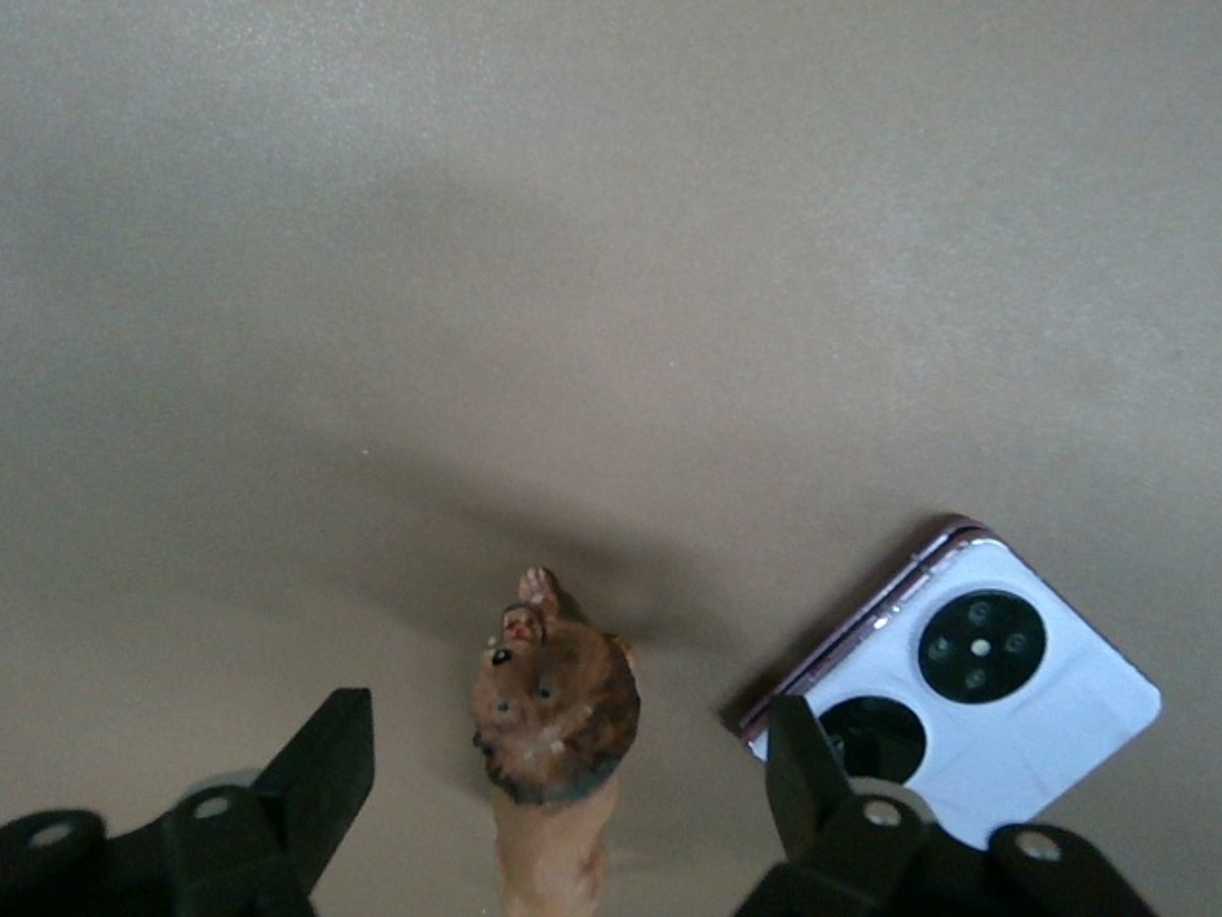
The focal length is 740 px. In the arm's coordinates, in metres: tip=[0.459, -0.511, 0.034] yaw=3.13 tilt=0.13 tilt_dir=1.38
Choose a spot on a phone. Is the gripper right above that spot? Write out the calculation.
Phone: pixel (965, 688)
Where the gripper would land: (570, 746)
Gap right in the image ≈ 0.100 m
Gap up in the image ≈ -0.004 m
Image right, in the arm's axes = (cos(yaw), sin(yaw)) = (cos(3.13), sin(3.13)) = (-1.000, 0.012)
Image up, in the arm's axes = (-sin(yaw), cos(yaw)) = (-0.012, -1.000)
Move = gap right · image right + gap up · image up = 0.100 · (-1.000, 0.012) + (-0.004) · (-0.012, -1.000) = (-0.100, 0.005) m
New position = tip + move = (0.459, -0.511) + (-0.100, 0.005) = (0.359, -0.506) m
Distance to move = √((-0.100)² + 0.005²) = 0.100 m
Lined up (within 0.02 m)? 0.100 ≥ 0.02, so no
